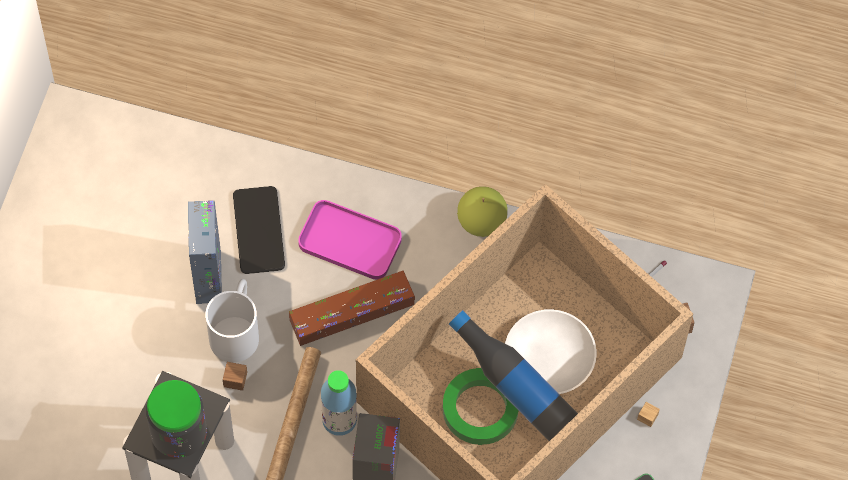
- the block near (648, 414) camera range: 4.15m
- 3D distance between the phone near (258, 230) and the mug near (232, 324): 0.16m
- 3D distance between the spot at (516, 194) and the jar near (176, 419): 1.40m
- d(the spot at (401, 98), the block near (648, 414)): 1.25m
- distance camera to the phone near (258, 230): 4.28m
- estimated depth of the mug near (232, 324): 4.22m
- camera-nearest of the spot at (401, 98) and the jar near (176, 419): The jar near (176, 419)
